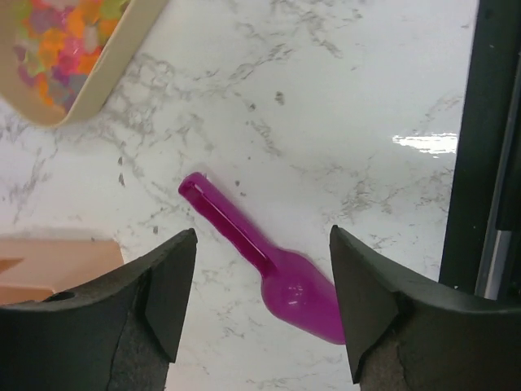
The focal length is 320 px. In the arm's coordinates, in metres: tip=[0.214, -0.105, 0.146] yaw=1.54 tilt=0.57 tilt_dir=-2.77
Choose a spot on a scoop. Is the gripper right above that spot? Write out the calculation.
Scoop: pixel (299, 295)
Where the gripper would land: (304, 162)
Gap right in the picture ≈ 0.005 m
Gap up in the picture ≈ -0.109 m
Picture right, in the arm's axes = (cos(yaw), sin(yaw)) = (cos(1.54), sin(1.54)) = (0.031, 1.000)
Picture up, in the arm's axes = (-sin(yaw), cos(yaw)) = (-1.000, 0.031)
Move = gap right × picture right + gap up × picture up = 0.005 × (0.031, 1.000) + (-0.109) × (-1.000, 0.031) = (0.109, 0.002) m
Goal = tip + move = (0.214, -0.105) + (0.109, 0.002) = (0.323, -0.103) m
Length of the move = √(0.109² + 0.002²) = 0.109 m
Lined up (within 0.02 m)? 0.109 ≥ 0.02, so no
